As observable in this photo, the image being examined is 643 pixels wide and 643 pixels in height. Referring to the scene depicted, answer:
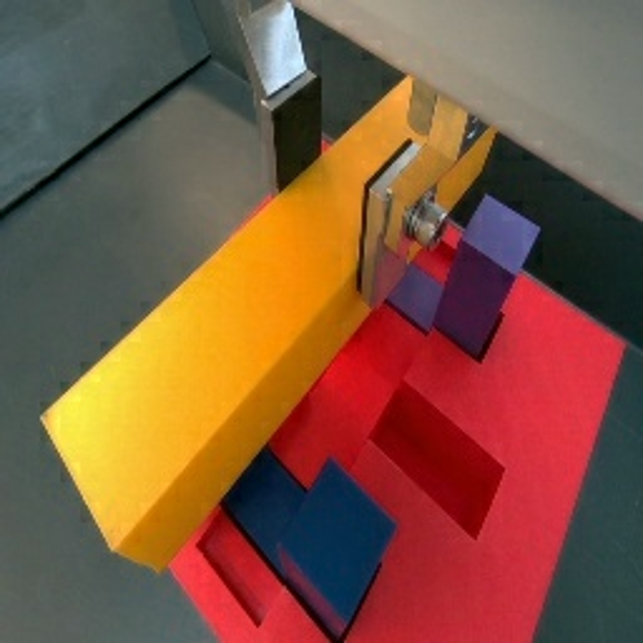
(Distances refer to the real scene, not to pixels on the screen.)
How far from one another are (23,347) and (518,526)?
340 millimetres

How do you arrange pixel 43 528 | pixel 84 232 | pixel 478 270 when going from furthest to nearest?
pixel 84 232
pixel 43 528
pixel 478 270

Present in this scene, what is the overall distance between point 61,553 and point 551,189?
0.371m

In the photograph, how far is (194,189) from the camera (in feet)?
1.198

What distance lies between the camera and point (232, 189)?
36.5 cm

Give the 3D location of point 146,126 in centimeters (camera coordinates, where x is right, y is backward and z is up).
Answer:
(-17.5, -40.6, 15.2)

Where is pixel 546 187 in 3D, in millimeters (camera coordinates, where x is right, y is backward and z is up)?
(169, -282, 73)

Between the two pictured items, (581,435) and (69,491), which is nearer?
(581,435)

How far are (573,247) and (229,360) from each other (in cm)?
28.6

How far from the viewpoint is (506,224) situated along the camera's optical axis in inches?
7.71

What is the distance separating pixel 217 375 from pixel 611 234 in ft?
0.945

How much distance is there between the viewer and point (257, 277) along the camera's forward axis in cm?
12.4

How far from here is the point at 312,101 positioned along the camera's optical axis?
13.4 cm

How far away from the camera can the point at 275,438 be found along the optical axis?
0.711ft

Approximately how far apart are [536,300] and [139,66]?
41.4cm

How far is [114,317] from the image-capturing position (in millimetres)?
305

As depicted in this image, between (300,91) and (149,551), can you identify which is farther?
(300,91)

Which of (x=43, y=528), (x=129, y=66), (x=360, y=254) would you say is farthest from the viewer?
(x=129, y=66)

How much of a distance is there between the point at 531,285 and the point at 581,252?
2.87 inches

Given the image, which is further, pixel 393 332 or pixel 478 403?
pixel 393 332

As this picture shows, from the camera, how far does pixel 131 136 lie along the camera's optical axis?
0.400 m

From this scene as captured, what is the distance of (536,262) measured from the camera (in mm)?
314

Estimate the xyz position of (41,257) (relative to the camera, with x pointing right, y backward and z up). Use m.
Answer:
(-0.232, -0.331, 0.041)
